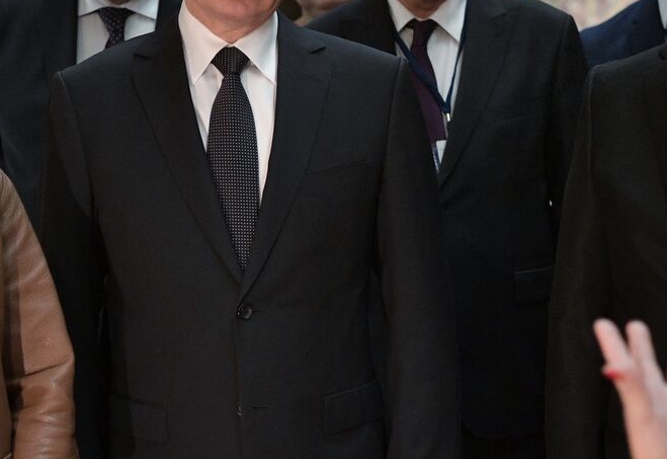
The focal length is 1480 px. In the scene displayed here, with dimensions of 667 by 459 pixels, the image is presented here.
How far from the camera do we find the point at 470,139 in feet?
10.7

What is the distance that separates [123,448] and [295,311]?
0.40 meters

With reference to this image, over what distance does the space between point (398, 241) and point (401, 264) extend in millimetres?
41

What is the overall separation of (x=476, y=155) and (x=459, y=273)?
262 millimetres

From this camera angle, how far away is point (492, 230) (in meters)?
3.27

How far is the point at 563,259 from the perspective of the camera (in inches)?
104

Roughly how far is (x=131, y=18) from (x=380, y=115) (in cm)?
128

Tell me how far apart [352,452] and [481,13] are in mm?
1254

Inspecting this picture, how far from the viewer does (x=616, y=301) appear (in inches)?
104

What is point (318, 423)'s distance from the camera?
255cm

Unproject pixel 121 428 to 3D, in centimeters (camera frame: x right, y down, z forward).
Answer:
(-37, 35, 261)

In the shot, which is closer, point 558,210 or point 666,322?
point 666,322

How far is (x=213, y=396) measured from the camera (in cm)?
254

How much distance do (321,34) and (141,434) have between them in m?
0.80

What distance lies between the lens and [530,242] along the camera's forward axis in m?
3.31

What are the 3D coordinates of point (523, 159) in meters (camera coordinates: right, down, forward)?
(0.42, -0.16, 3.30)

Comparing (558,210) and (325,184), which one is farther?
(558,210)

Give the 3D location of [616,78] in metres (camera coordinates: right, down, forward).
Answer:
(0.51, -0.27, 2.65)

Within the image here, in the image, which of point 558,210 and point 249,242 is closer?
point 249,242

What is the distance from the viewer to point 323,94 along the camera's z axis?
2.63 metres

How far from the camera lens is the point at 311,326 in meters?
2.54
